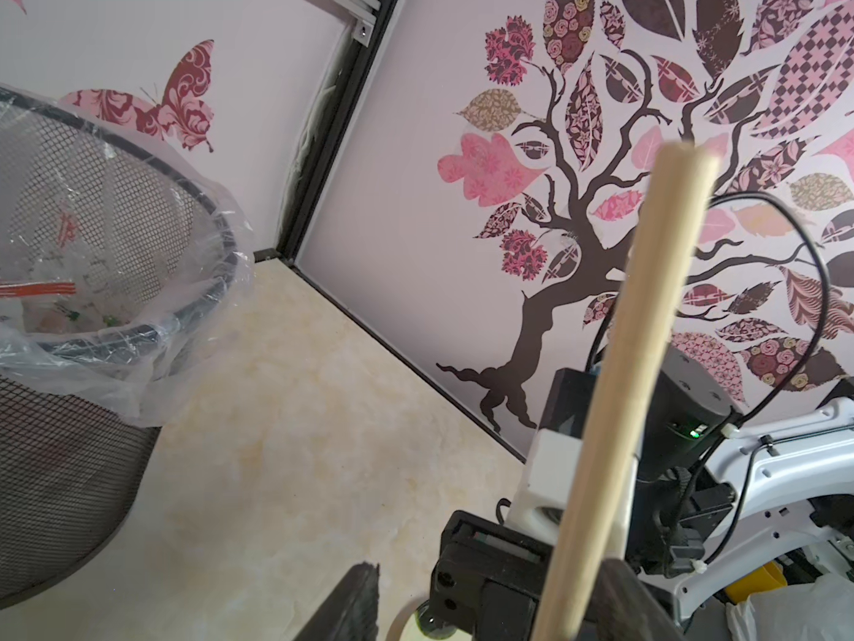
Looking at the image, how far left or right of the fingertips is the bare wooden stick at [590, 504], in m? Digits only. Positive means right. 0.02
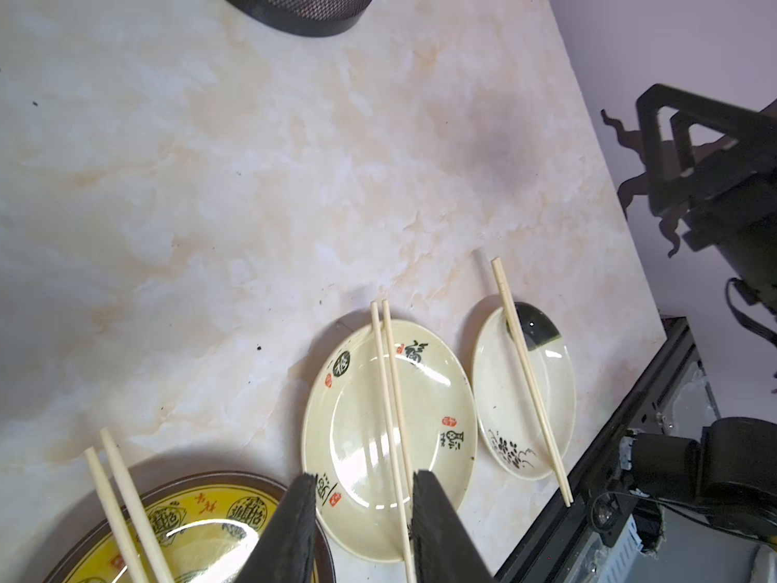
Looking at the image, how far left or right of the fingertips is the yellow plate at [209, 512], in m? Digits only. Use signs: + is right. -0.08
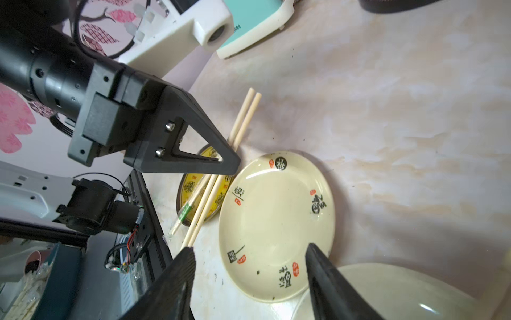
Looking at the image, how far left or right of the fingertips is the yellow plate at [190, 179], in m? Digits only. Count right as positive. -0.12
